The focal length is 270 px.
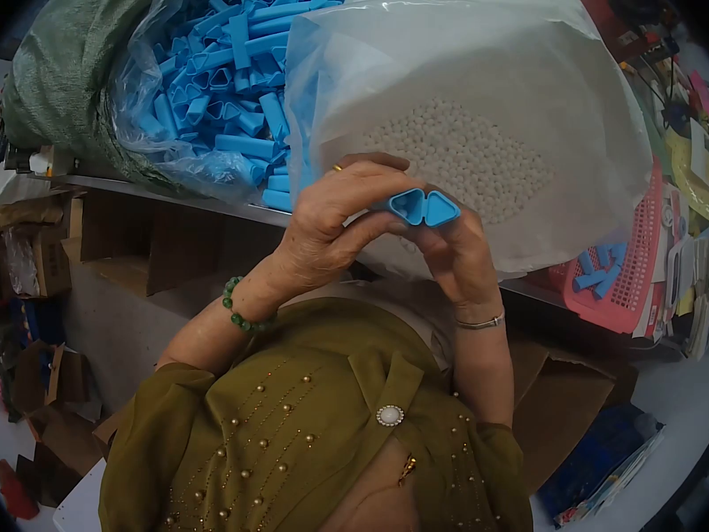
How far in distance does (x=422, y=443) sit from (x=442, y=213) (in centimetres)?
17.0

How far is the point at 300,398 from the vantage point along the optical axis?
189 mm

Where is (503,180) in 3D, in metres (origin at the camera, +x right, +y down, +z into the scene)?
(0.197, -0.114, 0.312)

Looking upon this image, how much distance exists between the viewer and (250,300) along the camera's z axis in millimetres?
222

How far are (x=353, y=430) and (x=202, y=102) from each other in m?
0.383

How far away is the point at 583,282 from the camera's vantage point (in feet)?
1.156

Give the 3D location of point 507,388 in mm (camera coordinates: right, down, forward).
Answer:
(180, 141, 260)

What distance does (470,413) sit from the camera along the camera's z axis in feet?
0.789

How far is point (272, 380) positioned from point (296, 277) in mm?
86

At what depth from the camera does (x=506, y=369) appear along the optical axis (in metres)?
0.255

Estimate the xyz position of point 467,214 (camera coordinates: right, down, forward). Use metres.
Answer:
(0.095, -0.044, 0.214)

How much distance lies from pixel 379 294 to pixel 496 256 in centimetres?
18.0

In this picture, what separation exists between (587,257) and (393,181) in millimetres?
431

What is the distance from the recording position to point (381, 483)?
6.08 inches

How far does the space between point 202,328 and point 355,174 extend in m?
0.205

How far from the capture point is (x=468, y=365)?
266mm

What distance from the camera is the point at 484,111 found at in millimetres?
286

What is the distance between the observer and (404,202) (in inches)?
8.39
